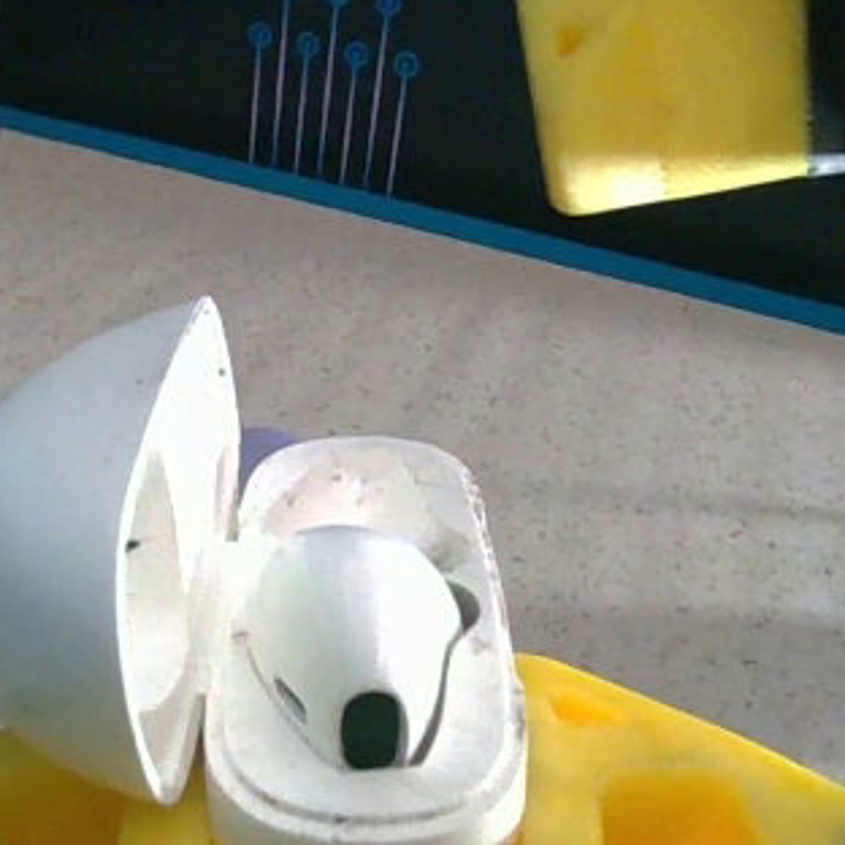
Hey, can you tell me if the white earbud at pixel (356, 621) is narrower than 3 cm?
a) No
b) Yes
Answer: b
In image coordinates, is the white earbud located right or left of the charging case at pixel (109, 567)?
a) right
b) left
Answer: a
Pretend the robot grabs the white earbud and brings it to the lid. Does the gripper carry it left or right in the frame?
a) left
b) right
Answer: a
